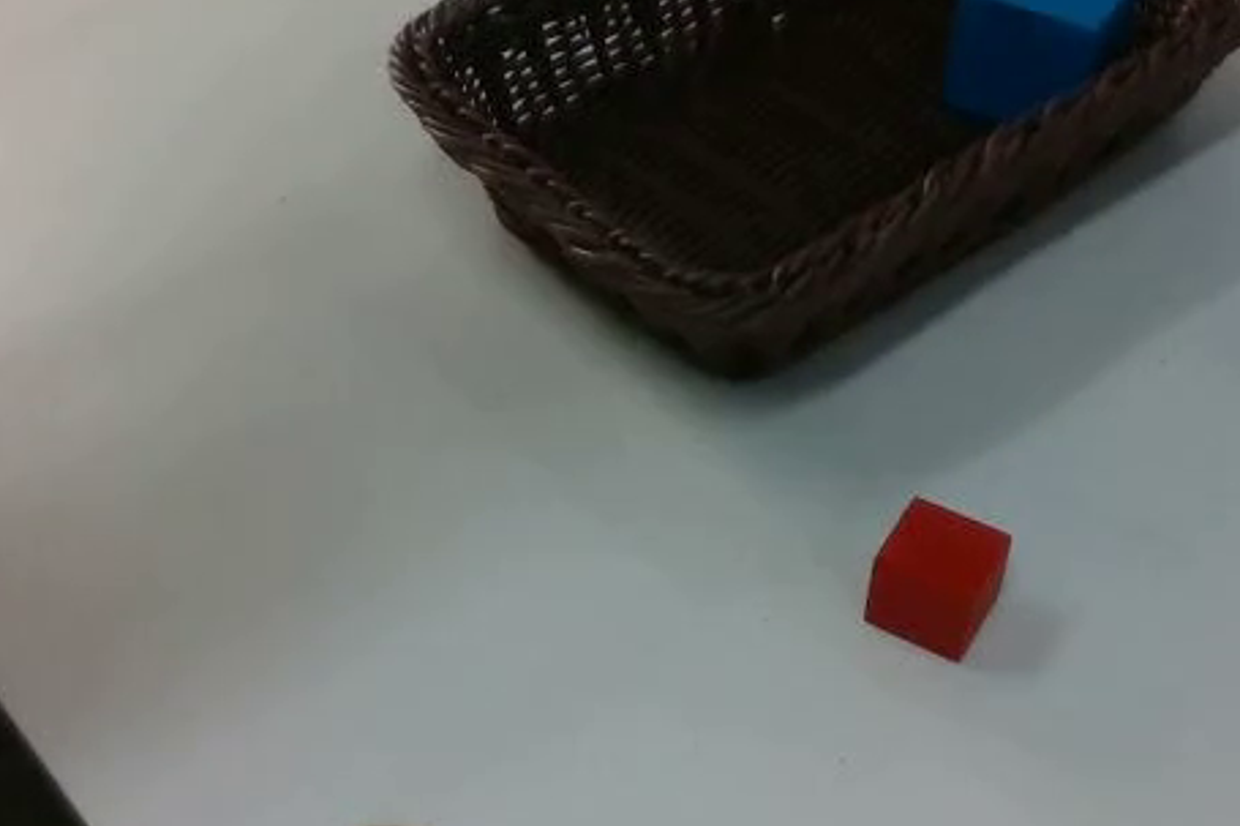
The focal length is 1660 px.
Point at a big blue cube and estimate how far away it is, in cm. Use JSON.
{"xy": [1045, 17], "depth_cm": 56.5}
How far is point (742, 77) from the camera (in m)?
0.64
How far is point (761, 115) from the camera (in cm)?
62.5
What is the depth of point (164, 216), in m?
0.62
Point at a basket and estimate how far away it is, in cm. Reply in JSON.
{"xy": [699, 298], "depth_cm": 48.2}
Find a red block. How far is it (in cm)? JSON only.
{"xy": [938, 579], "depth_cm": 44.6}
